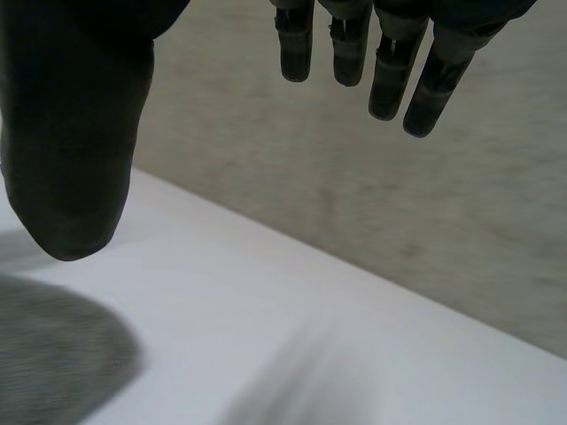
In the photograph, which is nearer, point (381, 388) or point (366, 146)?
point (381, 388)

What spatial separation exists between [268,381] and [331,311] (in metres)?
0.172

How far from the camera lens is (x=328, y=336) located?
0.468 meters

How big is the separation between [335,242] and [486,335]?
300 mm

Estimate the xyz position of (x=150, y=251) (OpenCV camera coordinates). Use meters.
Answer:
(-0.201, 0.064, 0.537)

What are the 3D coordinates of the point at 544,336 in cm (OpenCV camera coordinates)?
(43.1, 20.7, 56.5)

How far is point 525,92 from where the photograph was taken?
0.531 m

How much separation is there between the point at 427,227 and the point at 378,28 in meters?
0.361

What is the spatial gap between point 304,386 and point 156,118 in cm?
71.4

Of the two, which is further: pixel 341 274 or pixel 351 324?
pixel 341 274

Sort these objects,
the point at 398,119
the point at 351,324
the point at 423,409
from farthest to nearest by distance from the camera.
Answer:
the point at 398,119 > the point at 351,324 > the point at 423,409

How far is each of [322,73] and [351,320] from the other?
0.451 metres

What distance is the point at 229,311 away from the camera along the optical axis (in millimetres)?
458

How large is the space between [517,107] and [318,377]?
0.500m

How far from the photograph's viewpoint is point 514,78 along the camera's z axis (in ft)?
1.756

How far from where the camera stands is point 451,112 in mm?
578

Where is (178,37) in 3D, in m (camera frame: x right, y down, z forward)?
(-0.234, -0.395, 0.795)

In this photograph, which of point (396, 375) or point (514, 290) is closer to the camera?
point (396, 375)

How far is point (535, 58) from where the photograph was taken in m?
0.521

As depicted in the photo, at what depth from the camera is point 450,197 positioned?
598 millimetres

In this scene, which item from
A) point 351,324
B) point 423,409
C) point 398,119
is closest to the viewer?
point 423,409

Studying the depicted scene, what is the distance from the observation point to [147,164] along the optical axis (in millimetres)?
888

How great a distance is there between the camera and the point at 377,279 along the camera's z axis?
647mm
